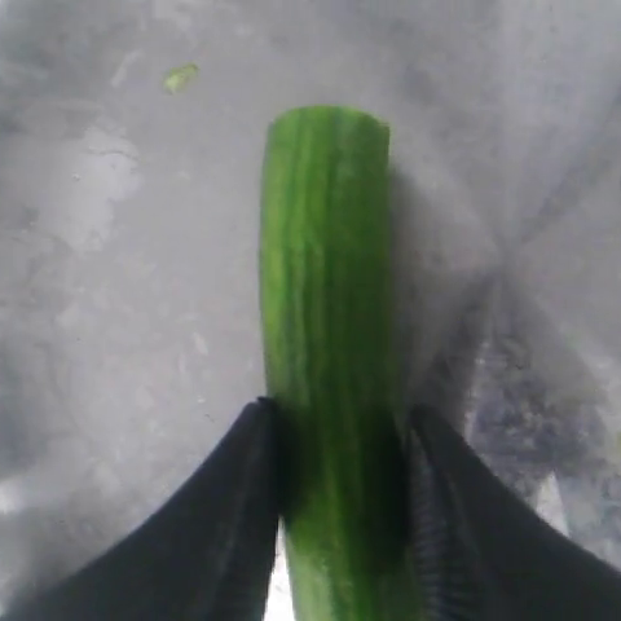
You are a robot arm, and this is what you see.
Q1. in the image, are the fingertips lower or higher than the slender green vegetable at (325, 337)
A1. Lower

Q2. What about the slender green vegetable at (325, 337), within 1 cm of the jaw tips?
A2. No

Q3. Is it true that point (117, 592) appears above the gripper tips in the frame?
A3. No

